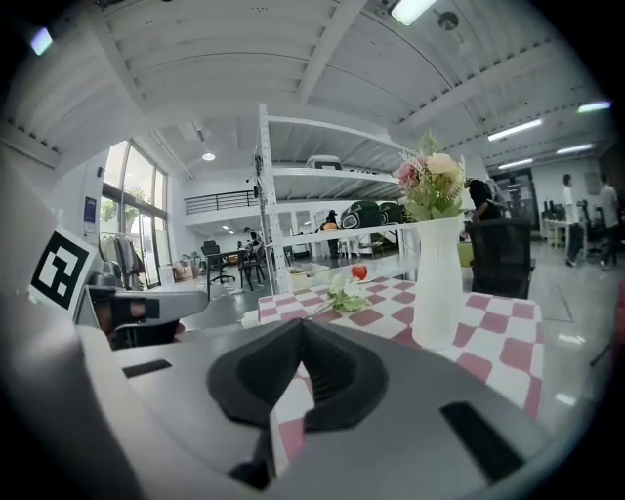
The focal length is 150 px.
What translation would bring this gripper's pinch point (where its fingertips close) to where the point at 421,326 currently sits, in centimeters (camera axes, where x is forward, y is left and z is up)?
(10.2, -21.9, -8.7)

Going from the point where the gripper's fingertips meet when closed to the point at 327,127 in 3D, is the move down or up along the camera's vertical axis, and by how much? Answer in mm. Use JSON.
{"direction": "up", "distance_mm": 981}

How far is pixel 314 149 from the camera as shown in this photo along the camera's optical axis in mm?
1236

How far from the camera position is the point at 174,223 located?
408.8cm

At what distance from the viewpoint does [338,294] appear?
41.1 centimetres

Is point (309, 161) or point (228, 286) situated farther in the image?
point (228, 286)

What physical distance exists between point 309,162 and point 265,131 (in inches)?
17.40

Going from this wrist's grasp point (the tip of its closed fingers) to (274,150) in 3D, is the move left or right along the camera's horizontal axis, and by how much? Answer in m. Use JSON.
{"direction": "left", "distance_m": 0.258}

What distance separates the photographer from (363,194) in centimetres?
156.7

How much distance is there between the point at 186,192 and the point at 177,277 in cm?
328.4

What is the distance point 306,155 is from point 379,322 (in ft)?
4.99

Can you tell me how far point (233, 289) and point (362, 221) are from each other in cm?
254.8

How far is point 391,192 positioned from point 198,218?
6396mm

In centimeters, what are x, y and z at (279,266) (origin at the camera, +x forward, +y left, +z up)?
(81.0, 13.8, -9.3)

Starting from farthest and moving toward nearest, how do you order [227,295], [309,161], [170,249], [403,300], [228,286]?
[170,249], [228,286], [227,295], [309,161], [403,300]

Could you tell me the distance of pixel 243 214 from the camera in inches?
224.24

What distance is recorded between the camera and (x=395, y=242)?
15.045ft

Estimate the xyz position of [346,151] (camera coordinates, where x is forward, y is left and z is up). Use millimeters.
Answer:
(1312, -425, 996)

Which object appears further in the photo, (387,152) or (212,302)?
(212,302)

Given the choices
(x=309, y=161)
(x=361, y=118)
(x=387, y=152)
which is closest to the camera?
(x=309, y=161)

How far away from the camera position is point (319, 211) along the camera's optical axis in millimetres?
5813

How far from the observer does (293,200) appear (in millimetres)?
1456

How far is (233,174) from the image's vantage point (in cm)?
524.1

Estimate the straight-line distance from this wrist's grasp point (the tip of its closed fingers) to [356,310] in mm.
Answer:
385

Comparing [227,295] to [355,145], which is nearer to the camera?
[355,145]

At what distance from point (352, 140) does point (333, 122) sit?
0.98 meters

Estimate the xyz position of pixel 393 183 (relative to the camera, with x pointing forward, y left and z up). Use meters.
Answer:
(1.173, -0.817, 0.614)
